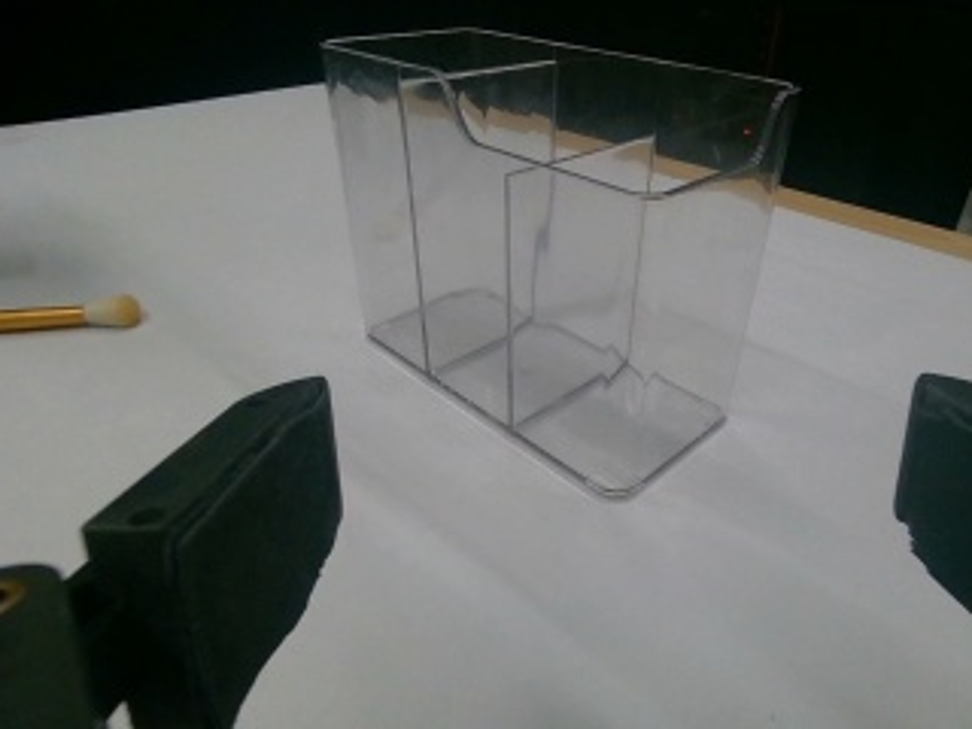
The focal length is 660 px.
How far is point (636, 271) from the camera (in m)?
0.140
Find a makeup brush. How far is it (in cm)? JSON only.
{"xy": [113, 311], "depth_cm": 24.2}
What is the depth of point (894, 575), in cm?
16.3
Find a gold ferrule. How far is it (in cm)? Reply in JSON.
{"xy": [19, 320], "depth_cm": 23.7}
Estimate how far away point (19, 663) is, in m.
0.046
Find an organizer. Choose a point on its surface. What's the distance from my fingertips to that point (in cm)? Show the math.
Where the fingertips would meet: at (612, 415), depth ≈ 11.2 cm
Organizer: at (536, 308), depth ≈ 16.7 cm
Ahead = object depth - fingertip depth = 16.7 - 11.2 = 5.5 cm
Right of the fingertips ≈ -1.5 cm
Down from the fingertips ≈ -2.3 cm
Straight-line distance = sqrt(ahead^2 + right^2 + down^2) = sqrt(5.5^2 + (-1.5)^2 + (-2.3)^2) = 6.1 cm
